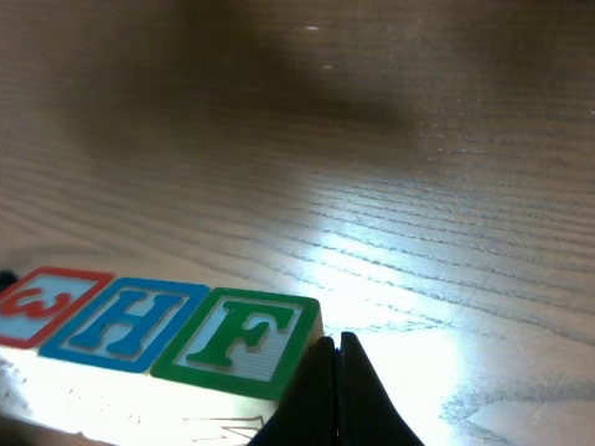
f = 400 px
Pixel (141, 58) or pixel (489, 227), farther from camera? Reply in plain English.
I'd go with pixel (141, 58).

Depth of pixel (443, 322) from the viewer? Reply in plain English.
Depth: 18.5 centimetres.

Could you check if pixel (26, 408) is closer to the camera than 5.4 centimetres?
No.

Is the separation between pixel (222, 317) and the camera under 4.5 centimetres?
No.

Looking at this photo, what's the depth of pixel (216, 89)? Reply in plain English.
Around 19.8 centimetres.

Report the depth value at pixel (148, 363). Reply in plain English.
That's 9.7 centimetres.

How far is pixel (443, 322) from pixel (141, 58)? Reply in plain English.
I get 19.8 centimetres.

